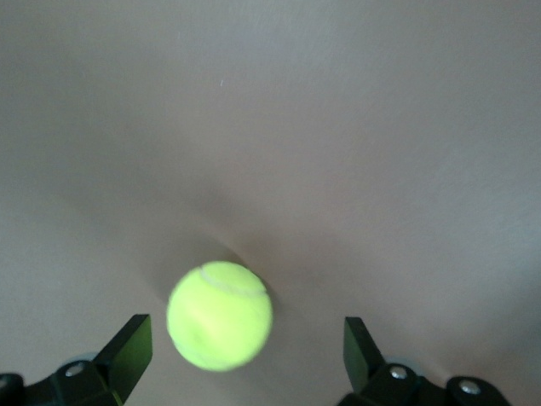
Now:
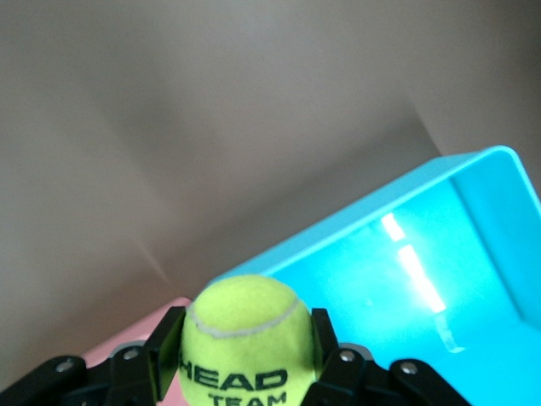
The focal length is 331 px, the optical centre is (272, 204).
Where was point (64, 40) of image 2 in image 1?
[259, 88]
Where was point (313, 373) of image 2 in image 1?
moved
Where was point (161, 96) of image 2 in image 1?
[428, 133]
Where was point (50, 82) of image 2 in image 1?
[248, 156]
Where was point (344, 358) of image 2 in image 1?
on the gripper
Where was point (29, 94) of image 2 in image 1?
[219, 182]
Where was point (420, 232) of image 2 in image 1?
out of view
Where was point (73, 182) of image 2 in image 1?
[306, 295]
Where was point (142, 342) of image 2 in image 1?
on the gripper
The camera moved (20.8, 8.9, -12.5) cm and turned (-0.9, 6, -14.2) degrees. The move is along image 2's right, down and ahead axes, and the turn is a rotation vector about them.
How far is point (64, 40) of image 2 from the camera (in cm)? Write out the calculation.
Match in image 1: (259, 88)
Lens distortion: small
Corrected for the turn = (259, 88) rotated by (0.9, -6, 14.2) degrees = (254, 78)
Parallax in x = 254 − 64 = 190 px
Pixels from centre = 254 − 272 = -18 px
Depth = (focal length × move right − pixels from centre × move ahead) ÷ parallax = (331 × 20.8 − (-18) × (-12.5)) ÷ 190 = (6884.8 − 225) ÷ 190 = 6659.8 ÷ 190 = 35.1 cm
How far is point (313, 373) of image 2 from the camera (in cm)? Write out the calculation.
Match in image 1: it moved, so can't triangulate
Estimated depth ≈ 13.5 cm
